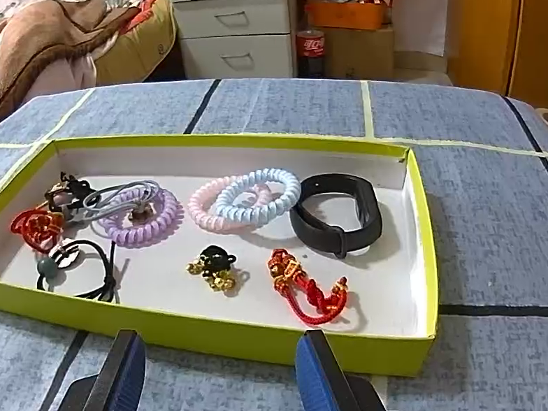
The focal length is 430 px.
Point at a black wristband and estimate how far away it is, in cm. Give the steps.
Position in the image: (323, 236)
Endpoints: (292, 224), (379, 206)
Span in the image = √((379 − 292)² + (224 − 206)²) = 89 px
Real span ≈ 5.2 cm
Depth = focal length × real span ÷ span in the image = 430 × 5.2 ÷ 89 = 25.1 cm
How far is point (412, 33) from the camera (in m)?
1.537
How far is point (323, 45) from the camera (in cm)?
144.2
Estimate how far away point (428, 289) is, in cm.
18.1
